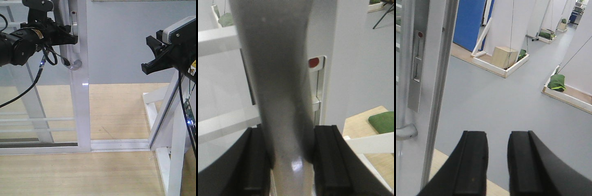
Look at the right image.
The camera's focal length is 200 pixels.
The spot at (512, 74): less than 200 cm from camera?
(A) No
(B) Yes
(A)
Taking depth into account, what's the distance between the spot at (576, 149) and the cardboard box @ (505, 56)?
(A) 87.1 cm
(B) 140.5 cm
(B)
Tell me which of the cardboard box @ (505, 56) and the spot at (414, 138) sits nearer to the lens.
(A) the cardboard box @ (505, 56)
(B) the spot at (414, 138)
(B)
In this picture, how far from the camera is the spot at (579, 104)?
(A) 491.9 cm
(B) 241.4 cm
(B)
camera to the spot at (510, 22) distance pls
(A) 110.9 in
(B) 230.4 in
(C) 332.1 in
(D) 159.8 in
(A)
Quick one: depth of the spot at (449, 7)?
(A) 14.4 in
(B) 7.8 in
(A)
